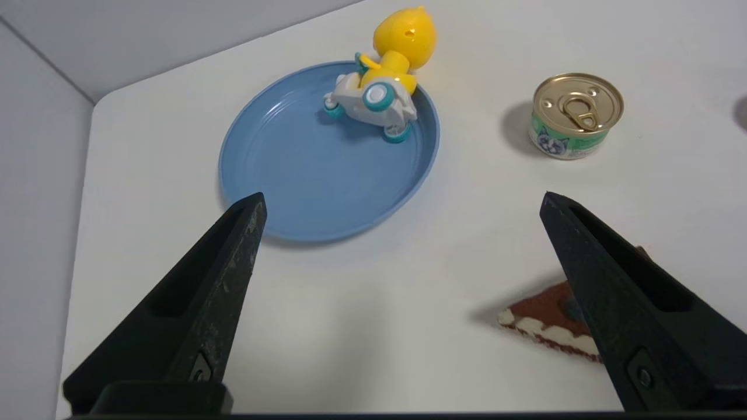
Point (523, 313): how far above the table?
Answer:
1.6 inches
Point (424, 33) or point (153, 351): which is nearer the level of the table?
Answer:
Point (424, 33)
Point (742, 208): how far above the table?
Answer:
0.0 inches
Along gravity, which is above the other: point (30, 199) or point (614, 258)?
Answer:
Point (614, 258)
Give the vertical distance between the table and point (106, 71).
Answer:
0.9 inches
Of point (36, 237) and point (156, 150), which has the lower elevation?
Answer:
Point (156, 150)
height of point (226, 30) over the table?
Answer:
0.7 inches
